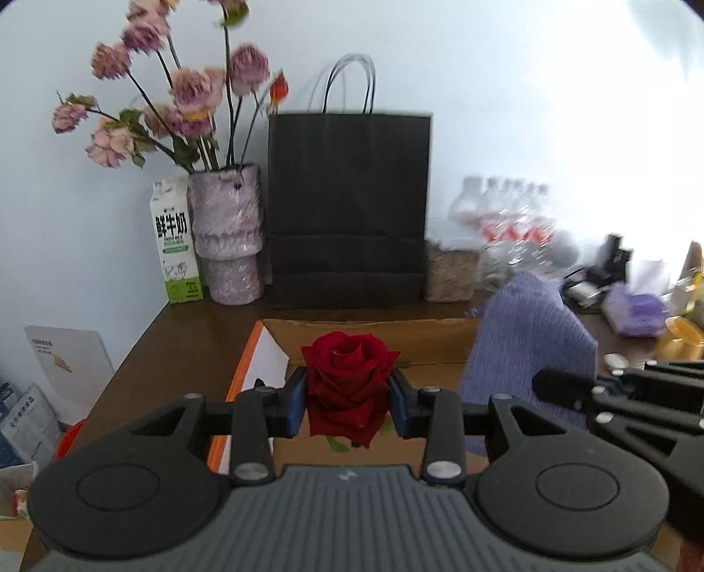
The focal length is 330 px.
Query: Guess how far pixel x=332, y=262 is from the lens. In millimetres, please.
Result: The depth is 545 mm.
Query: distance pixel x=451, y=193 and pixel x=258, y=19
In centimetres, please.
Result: I get 51 cm.
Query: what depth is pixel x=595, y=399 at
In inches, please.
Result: Maybe 5 in.
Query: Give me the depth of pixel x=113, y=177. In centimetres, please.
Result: Its depth is about 55 cm.
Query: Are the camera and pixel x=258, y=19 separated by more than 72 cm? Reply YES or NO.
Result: NO
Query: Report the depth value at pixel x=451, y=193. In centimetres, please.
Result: Pixel x=451, y=193 sits about 61 cm away.
